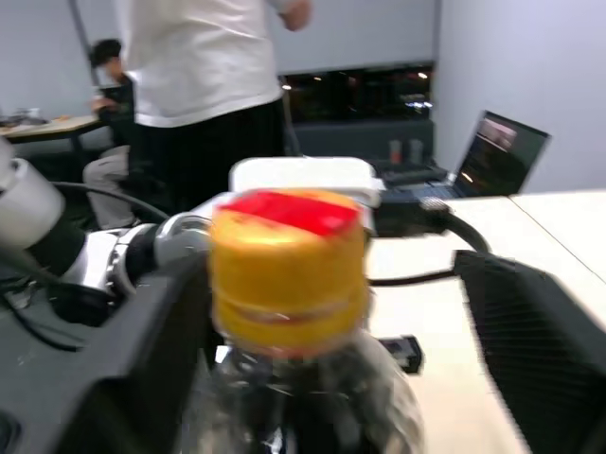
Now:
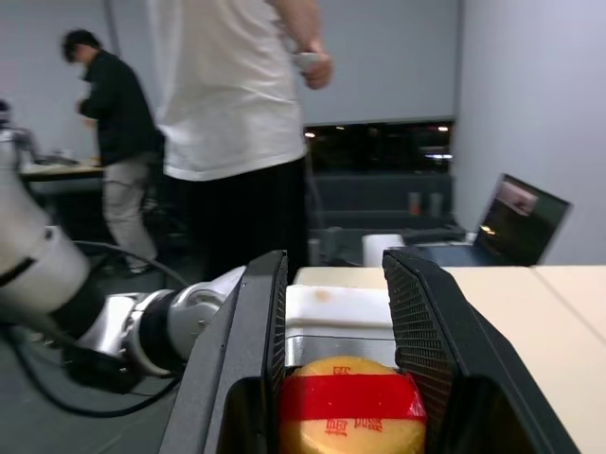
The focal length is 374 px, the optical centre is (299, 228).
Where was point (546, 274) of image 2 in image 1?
[525, 200]
